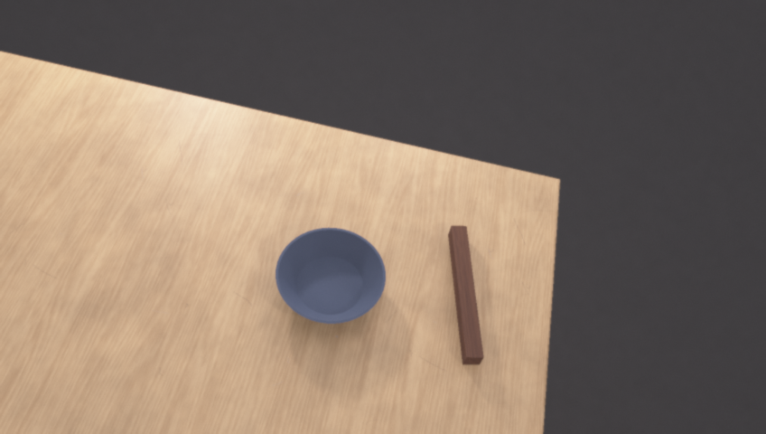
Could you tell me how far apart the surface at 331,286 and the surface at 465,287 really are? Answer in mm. 138mm
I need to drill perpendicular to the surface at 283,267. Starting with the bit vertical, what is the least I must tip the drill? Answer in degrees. 51°
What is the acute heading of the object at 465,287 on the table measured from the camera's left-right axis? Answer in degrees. 88°
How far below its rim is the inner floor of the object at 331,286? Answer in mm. 23mm
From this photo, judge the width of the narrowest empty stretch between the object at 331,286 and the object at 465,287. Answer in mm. 77mm
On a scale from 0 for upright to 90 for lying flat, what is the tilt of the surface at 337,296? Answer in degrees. 90°
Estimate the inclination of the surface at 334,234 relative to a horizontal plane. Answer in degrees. 52°
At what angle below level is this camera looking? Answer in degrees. 55°
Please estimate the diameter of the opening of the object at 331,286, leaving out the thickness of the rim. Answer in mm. 105mm
